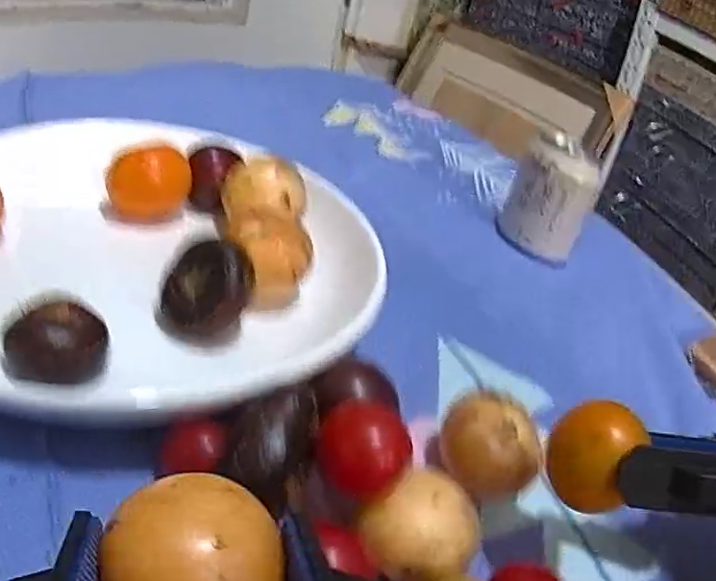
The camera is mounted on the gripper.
**Which sits further from the lens, the white plate at (x=353, y=319) or the spot at pixel (x=685, y=309)?**
I think the spot at pixel (x=685, y=309).

**Depth-wise, the spot at pixel (x=695, y=418) or the spot at pixel (x=493, y=439): which comes first?**
The spot at pixel (x=493, y=439) is nearer the lens.

**distance camera the spot at pixel (x=247, y=167)
Use inches.**
About 12.0 inches from the camera.

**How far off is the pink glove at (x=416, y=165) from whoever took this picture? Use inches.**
The camera can't see the pink glove from here.

**Find a yellow fruit. Give the pixel, then the depth in inches.**
(x=191, y=570), 3.7 inches

